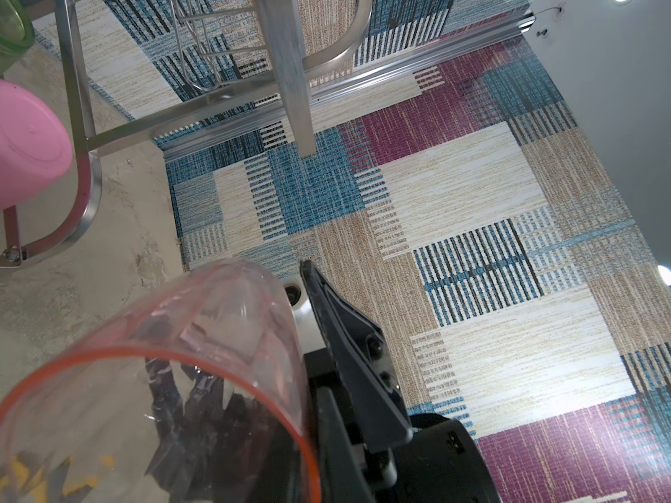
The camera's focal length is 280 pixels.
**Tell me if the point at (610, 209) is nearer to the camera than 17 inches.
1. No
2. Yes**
1

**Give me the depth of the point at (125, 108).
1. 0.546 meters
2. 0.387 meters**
1

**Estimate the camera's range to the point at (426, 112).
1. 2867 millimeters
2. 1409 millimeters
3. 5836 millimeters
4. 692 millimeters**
4

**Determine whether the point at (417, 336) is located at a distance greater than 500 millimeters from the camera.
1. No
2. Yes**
2

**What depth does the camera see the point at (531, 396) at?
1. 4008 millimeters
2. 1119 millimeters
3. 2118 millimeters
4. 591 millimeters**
4

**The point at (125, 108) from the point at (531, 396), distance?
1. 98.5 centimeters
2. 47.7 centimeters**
1

